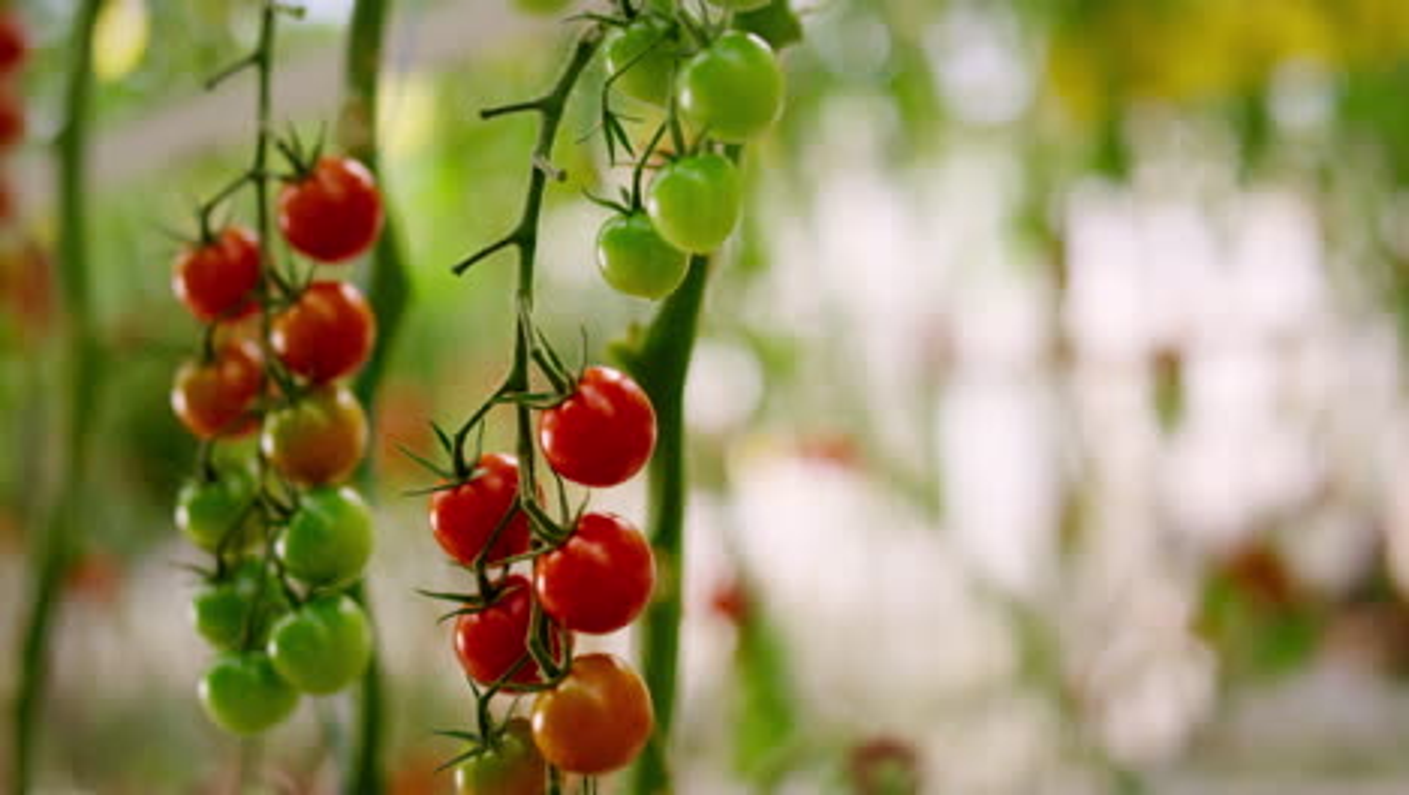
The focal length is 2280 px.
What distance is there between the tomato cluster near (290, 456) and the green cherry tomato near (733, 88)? ~176 mm.
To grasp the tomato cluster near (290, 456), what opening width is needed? ~53 mm.
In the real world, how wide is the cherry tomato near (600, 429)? ~28 mm.
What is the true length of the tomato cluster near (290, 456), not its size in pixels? ~157 mm.
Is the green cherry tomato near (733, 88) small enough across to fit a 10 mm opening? Nope.
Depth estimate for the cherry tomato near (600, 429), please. ~536 mm.
